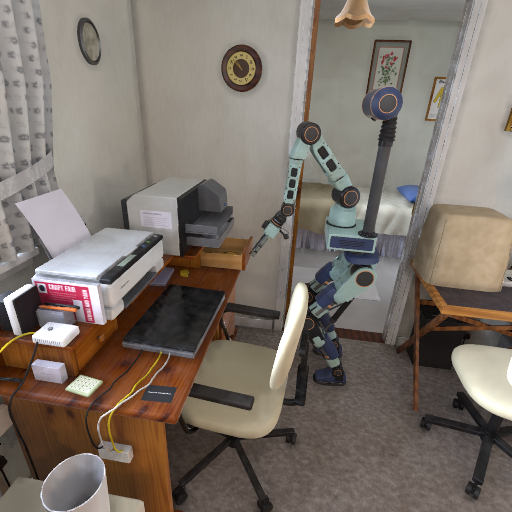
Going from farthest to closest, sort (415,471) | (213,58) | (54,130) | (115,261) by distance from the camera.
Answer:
(213,58) → (415,471) → (54,130) → (115,261)

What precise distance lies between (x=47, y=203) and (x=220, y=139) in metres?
1.037

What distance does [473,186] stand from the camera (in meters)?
1.791

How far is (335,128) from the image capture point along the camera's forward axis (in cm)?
392.2

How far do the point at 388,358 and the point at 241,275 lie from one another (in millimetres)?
1098

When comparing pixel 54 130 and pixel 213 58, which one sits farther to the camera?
pixel 213 58

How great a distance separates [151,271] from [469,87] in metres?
1.735

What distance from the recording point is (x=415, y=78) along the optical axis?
3603mm

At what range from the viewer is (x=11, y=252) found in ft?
3.432

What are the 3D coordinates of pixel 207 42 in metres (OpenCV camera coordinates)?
(-0.250, -1.100, 1.699)

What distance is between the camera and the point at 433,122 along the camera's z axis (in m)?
3.748

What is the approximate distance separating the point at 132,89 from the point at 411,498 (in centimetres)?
234.6

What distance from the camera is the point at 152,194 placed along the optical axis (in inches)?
55.32

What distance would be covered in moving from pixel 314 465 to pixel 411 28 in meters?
4.072

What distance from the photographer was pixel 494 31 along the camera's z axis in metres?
1.513

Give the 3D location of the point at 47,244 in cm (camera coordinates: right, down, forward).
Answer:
(-67.7, -3.7, 107.1)

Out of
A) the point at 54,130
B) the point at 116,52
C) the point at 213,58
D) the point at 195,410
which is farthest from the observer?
the point at 213,58

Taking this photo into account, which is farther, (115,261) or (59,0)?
(59,0)

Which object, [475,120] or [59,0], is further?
[475,120]

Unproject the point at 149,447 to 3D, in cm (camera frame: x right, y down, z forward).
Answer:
(-32.4, 58.3, 100.3)

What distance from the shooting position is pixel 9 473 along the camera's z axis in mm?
1209

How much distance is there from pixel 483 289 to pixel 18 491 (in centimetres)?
201.2

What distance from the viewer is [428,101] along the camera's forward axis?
12.049 feet
